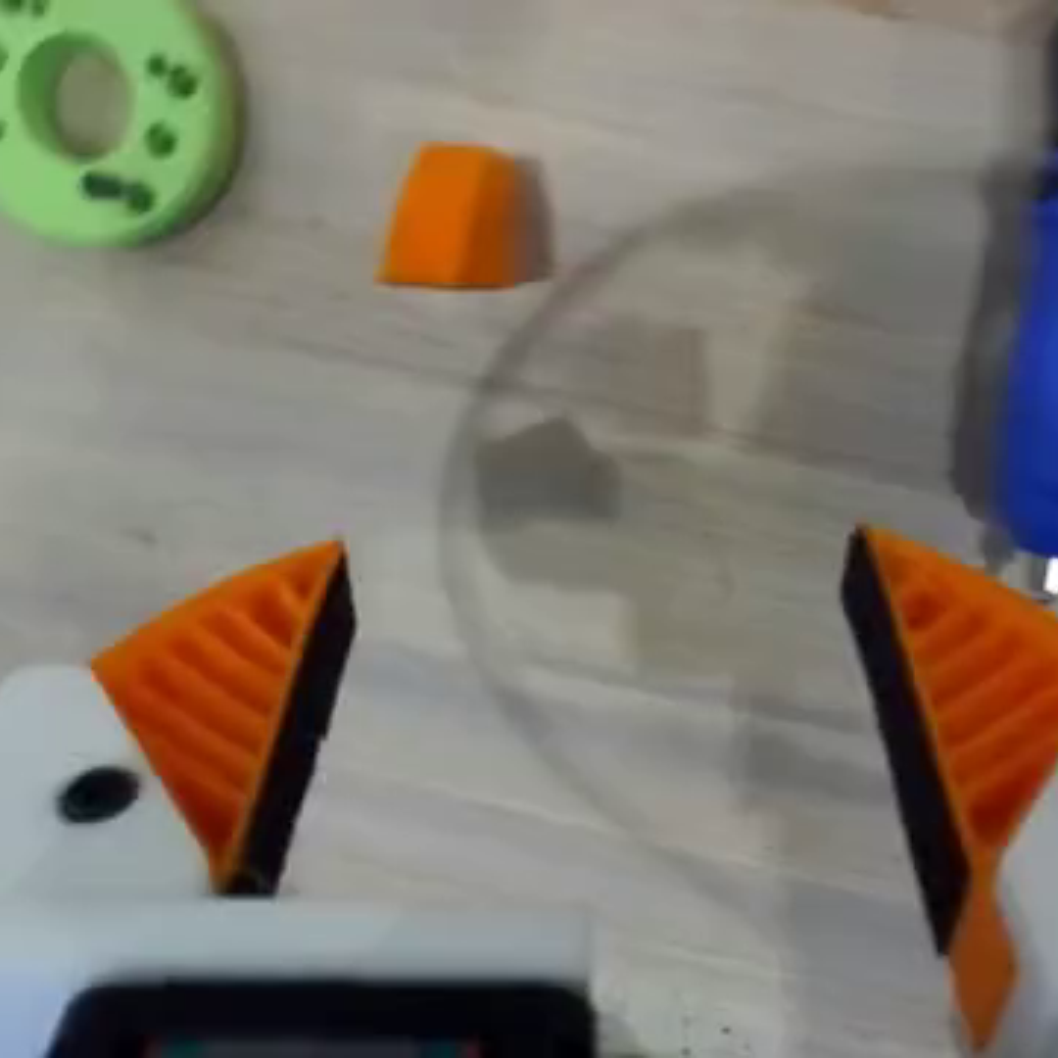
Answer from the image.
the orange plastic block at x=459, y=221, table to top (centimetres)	8.6
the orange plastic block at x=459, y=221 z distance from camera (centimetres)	27.3
